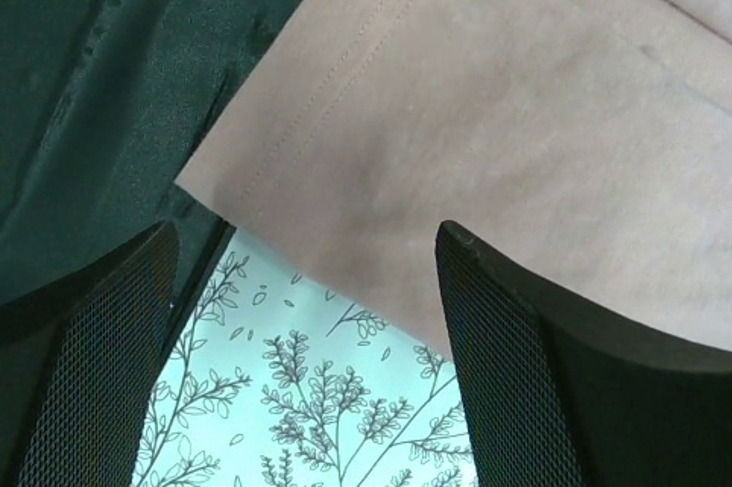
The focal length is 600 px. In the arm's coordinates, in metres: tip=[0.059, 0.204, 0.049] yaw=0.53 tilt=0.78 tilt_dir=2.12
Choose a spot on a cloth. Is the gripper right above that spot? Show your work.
Cloth: pixel (489, 75)
Spot straight below the gripper: (307, 212)
Gap right in the image ≈ 0.054 m
Gap up in the image ≈ 0.041 m
Image right, in the arm's axes = (cos(yaw), sin(yaw)) = (cos(0.53), sin(0.53)) = (0.863, 0.506)
Image up, in the arm's axes = (-sin(yaw), cos(yaw)) = (-0.506, 0.863)
Move = gap right × image right + gap up × image up = 0.054 × (0.863, 0.506) + 0.041 × (-0.506, 0.863) = (0.026, 0.063) m
Goal = tip + move = (0.059, 0.204) + (0.026, 0.063) = (0.085, 0.267) m
Length of the move = √(0.026² + 0.063²) = 0.068 m
Lined up (within 0.02 m)? 0.068 ≥ 0.02, so no
